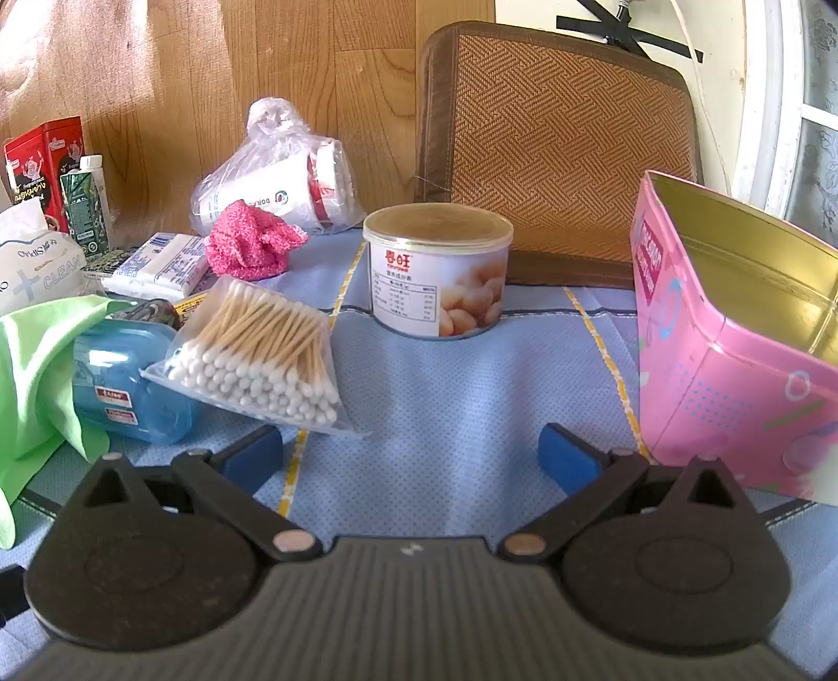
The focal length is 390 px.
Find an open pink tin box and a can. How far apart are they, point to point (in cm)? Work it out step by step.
Open pink tin box: at (734, 334), depth ≈ 9.1 cm
Can: at (436, 272), depth ≈ 17.8 cm
Gap across the image ≈ 9.4 cm
Depth gap = 17.8 - 9.1 = 8.7 cm
Straight-line distance = √(gap across the image² + depth gap²) = √(9.4² + 8.7²) = 12.8 cm
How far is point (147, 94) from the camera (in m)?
0.319
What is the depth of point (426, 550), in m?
0.055
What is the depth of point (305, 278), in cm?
26.0
